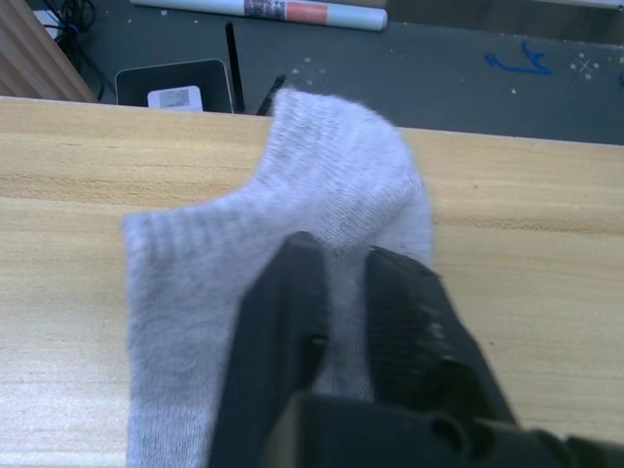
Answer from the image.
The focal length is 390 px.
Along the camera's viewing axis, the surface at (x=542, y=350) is 109 mm out.
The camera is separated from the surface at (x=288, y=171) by 108 mm.
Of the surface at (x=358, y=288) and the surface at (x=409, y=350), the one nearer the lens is the surface at (x=409, y=350).
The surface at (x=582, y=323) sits 111 mm from the camera.
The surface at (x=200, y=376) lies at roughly 88 mm from the camera.
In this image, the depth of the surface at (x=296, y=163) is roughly 109 mm.
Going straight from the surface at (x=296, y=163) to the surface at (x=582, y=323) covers 95 mm.
